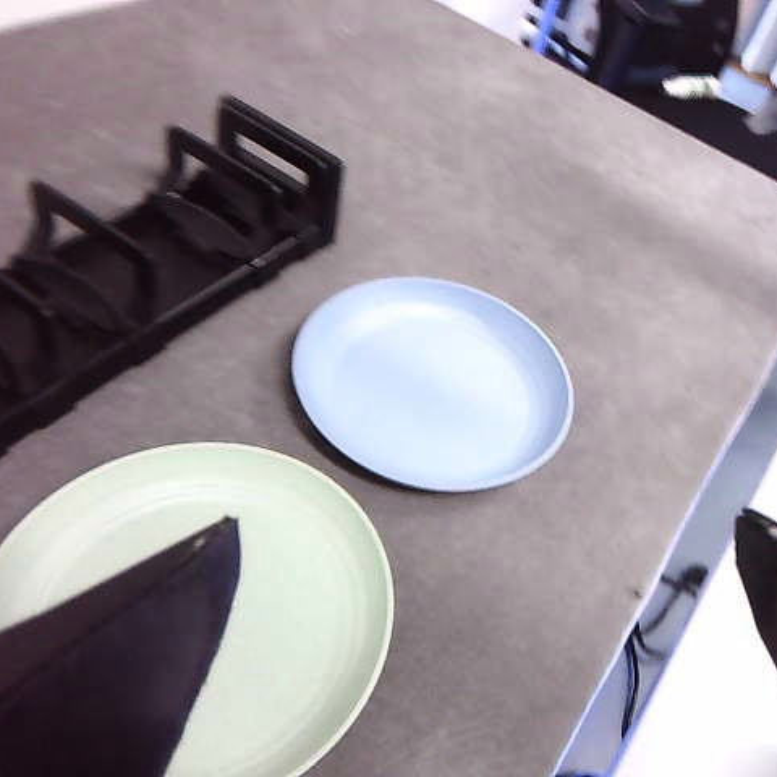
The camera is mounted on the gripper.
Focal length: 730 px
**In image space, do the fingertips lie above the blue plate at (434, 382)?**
No.

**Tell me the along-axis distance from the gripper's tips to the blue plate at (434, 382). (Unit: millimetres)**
393 mm forward.

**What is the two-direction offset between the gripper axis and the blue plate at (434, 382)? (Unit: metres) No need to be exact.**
Go 0.04 m left and 0.11 m down.

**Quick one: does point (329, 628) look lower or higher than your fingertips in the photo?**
Point (329, 628) is lower in the photo.

